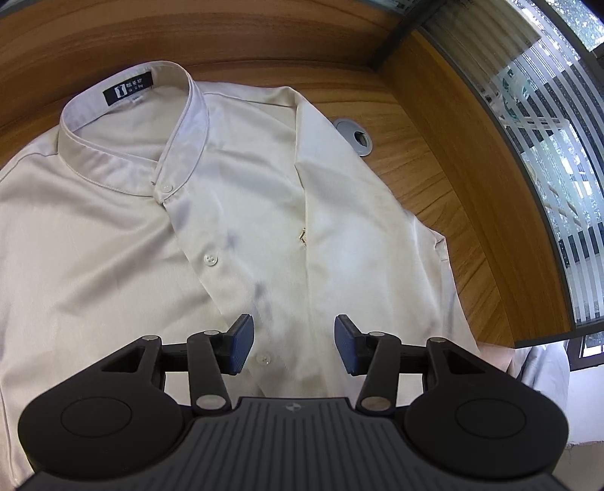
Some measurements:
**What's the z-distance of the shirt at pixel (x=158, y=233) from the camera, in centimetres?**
20.3 cm or so.

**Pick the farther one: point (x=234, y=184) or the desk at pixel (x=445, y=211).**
The desk at pixel (x=445, y=211) is the more distant one.

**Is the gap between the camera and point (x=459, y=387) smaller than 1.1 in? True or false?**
false

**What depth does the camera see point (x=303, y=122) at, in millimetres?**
Close to 293 mm.

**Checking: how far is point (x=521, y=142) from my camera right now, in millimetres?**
Depth: 297 mm.

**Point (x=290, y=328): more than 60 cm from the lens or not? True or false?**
false

